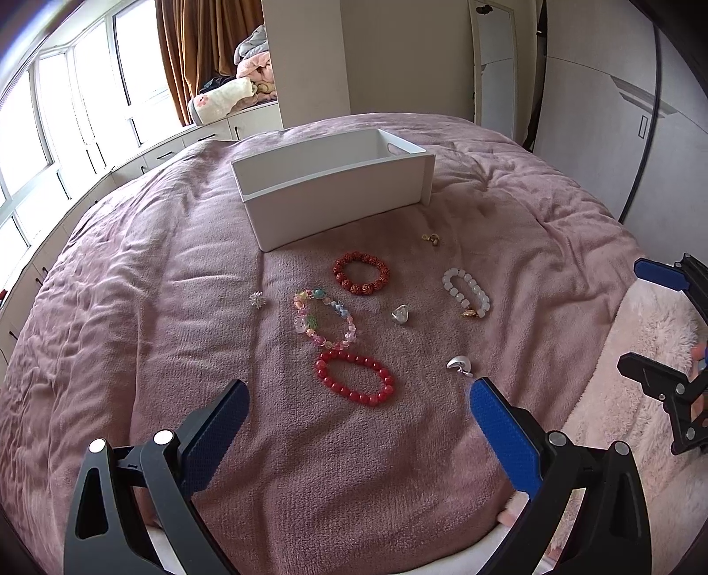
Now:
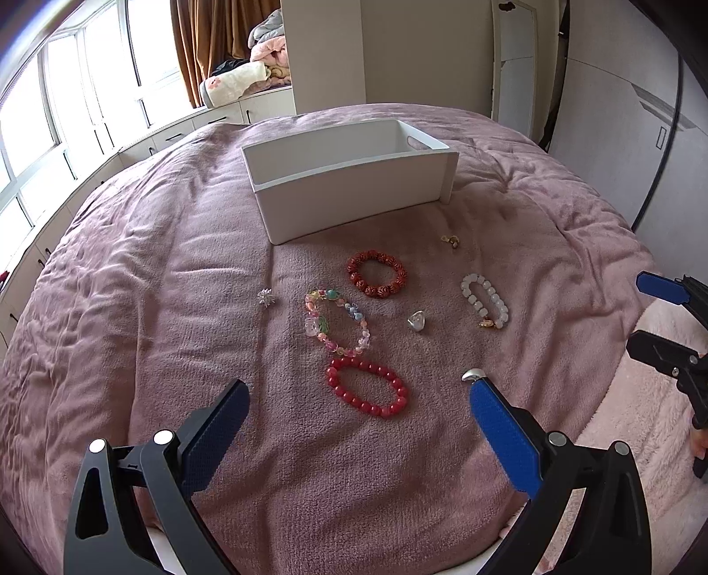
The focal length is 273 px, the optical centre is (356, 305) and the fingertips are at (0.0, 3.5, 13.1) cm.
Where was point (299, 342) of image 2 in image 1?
[289, 339]
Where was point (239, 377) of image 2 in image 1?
[234, 373]
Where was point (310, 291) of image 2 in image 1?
[298, 292]
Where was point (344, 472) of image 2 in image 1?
[336, 459]
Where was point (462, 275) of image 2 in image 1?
[443, 270]
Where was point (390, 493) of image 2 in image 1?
[382, 478]
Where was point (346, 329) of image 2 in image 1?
[333, 325]
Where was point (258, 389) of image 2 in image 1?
[252, 384]
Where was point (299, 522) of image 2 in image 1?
[294, 510]
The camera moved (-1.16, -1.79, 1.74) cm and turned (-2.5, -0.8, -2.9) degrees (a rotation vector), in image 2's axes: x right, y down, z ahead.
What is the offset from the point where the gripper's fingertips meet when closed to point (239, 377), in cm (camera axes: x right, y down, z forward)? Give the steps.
In image 1: (234, 373)
Lens distortion: small
Without the rotation = (234, 373) rotated by (2.5, 0.8, 2.9) degrees = (237, 354)
Disparity in y = 354 - 377 = -23 px
Pixels from centre = 354 - 305 = 49 px
Depth = (focal length · move down - pixels from centre · move ahead) / disparity = (273 · (-1.79) - 49 · 1.74) / (-23) = (-488.67 - 85.26) / (-23) = -573.93 / (-23) = 25.0 cm
Right of the camera ≈ -11.8 cm
Down from the camera ≈ 7.2 cm
Offset = (right, down, depth) - fingertips = (-11.8, 7.2, 25.0) - (0.0, 3.5, 13.1) = (-11.8, 3.7, 11.9) cm
Would closing now pinch that exact spot? no
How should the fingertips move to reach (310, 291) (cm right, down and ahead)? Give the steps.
In image 1: (298, 292)
Lens distortion: small
Without the rotation = (298, 292) rotated by (2.5, 0.8, 2.9) degrees = (303, 277)
Disparity in y = 277 - 291 = -14 px
Pixels from centre = 277 - 305 = -28 px
Depth = (focal length · move down - pixels from centre · move ahead) / disparity = (273 · (-1.79) - (-28) · 1.74) / (-14) = (-488.67 - (-48.72)) / (-14) = -439.95 / (-14) = 31.4 cm
Right of the camera = (x - centre x) · depth / focal length = (310 - 356) · 31.4 / 273 = -5.3 cm
Down from the camera = (y - centre y) · depth / focal length = (291 - 305) · 31.4 / 273 = -1.6 cm
Offset = (right, down, depth) - fingertips = (-5.3, -1.6, 31.4) - (0.0, 3.5, 13.1) = (-5.3, -5.1, 18.3) cm
Would closing now pinch that exact spot? no
